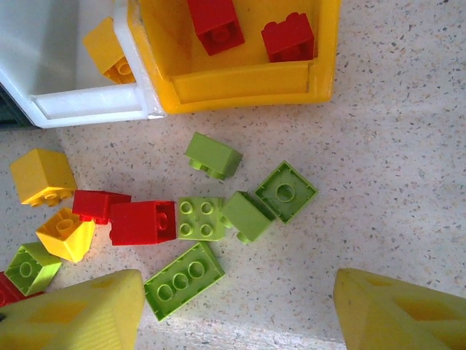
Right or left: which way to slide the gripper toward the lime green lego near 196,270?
The lime green lego near 196,270 is positioned to the gripper's left.
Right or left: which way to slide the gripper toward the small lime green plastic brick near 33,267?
The small lime green plastic brick near 33,267 is positioned to the gripper's left.
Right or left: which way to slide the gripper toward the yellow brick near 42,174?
The yellow brick near 42,174 is positioned to the gripper's left.
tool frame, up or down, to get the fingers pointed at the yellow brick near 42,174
In the gripper's frame, the vertical direction toward the yellow brick near 42,174 is down.
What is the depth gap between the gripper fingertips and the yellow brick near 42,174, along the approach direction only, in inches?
Along the gripper's pointing direction, the yellow brick near 42,174 lies ahead of the fingertips by 5.6 inches.
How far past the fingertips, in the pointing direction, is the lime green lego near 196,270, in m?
Counting only the direction the gripper points, the lime green lego near 196,270 is ahead of the jaw tips by 0.096 meters.
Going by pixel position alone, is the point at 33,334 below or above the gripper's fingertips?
In the photo, the point at 33,334 is below the gripper's fingertips.
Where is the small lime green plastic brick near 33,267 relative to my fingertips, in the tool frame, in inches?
The fingertips will meet the small lime green plastic brick near 33,267 after a gripper-frame move of 6.9 inches to the left, 4.1 inches down and 4.5 inches forward.
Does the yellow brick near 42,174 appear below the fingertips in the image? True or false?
False.
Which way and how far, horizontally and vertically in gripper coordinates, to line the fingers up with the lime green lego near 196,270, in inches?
The sideways and vertical offset from the gripper's axis to the lime green lego near 196,270 is 1.2 inches to the left and 3.4 inches down.
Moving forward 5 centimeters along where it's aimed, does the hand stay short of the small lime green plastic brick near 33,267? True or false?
True
